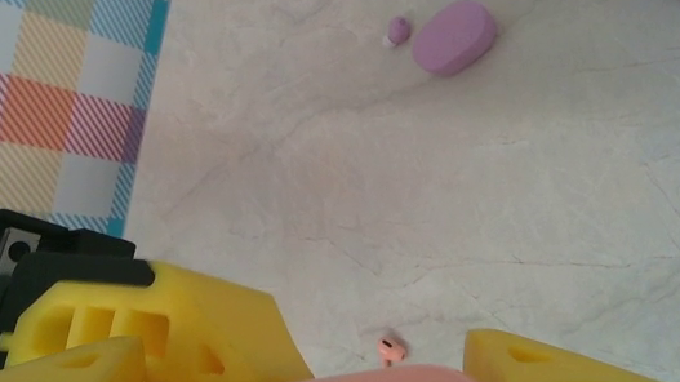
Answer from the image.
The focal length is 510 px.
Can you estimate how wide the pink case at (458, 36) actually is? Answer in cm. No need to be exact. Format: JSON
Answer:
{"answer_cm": 6}
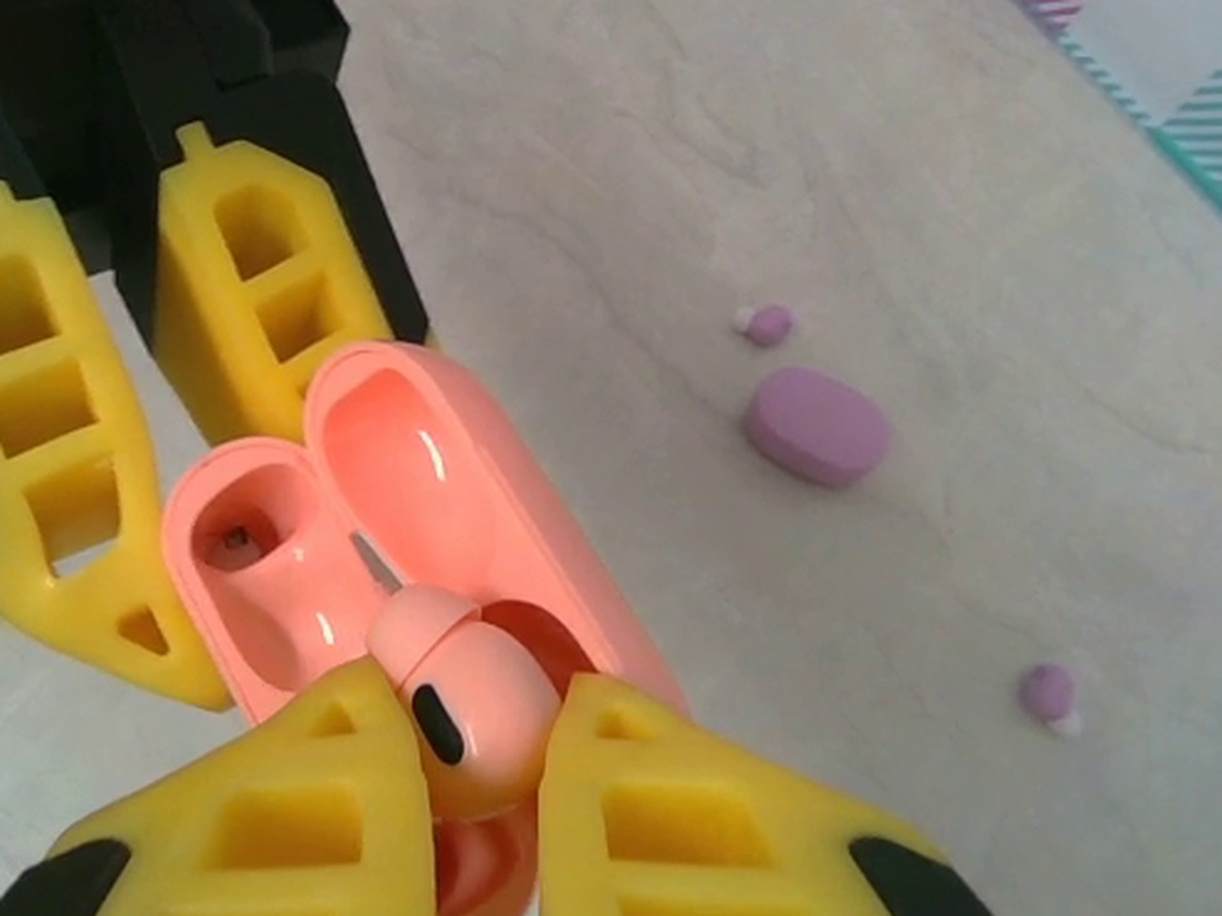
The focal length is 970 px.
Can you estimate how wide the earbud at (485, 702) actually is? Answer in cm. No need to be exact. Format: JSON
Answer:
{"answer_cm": 1}
